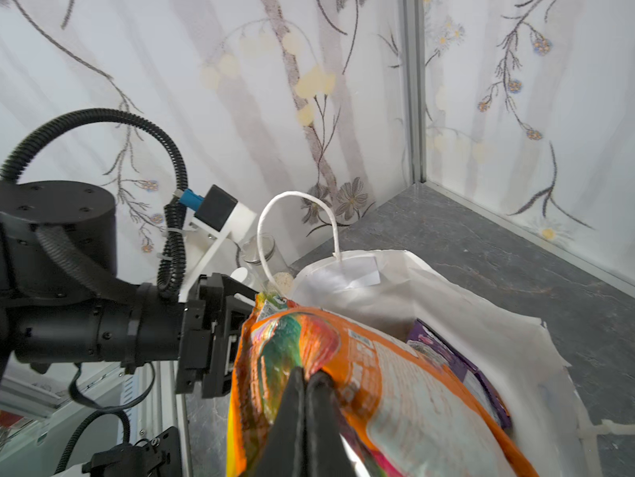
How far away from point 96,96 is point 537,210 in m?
0.780

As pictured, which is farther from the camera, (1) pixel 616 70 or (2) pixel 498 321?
(1) pixel 616 70

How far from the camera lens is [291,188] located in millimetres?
614

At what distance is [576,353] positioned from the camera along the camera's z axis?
0.402m

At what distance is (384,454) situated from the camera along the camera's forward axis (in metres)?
0.080

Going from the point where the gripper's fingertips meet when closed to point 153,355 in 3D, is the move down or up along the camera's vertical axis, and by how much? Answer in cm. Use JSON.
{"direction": "down", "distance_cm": 4.0}

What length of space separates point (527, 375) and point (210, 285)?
28.0 centimetres

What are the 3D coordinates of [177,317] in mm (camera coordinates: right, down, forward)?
(-113, 59, 214)

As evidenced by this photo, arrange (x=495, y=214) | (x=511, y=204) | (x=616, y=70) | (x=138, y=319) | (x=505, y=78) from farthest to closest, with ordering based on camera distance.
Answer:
1. (x=495, y=214)
2. (x=511, y=204)
3. (x=505, y=78)
4. (x=616, y=70)
5. (x=138, y=319)

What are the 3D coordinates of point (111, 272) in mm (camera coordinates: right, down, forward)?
(-151, 23, 190)

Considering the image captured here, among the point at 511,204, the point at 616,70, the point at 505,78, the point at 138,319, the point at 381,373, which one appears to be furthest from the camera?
the point at 511,204

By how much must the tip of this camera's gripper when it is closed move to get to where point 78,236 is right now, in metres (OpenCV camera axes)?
(-0.142, -0.048, 0.064)

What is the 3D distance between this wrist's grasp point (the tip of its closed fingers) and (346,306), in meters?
0.243

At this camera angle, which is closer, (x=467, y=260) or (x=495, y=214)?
(x=467, y=260)

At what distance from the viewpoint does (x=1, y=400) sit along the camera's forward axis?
499 mm

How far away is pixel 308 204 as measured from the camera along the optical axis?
0.659 meters

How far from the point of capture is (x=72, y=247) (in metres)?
0.153

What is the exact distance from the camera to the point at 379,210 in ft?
2.300

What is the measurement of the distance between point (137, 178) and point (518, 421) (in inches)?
23.67

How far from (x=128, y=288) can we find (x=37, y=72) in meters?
0.364

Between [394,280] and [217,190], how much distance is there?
20.9cm

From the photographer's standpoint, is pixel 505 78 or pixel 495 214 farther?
pixel 495 214

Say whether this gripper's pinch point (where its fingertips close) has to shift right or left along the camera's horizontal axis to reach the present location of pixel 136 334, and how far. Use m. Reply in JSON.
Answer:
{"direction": "left", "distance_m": 0.130}

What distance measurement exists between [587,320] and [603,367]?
6.5 centimetres

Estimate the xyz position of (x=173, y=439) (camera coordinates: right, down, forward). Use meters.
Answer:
(-0.247, 0.320, 0.460)

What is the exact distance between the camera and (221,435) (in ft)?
1.494

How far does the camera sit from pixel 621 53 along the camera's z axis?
0.342 metres
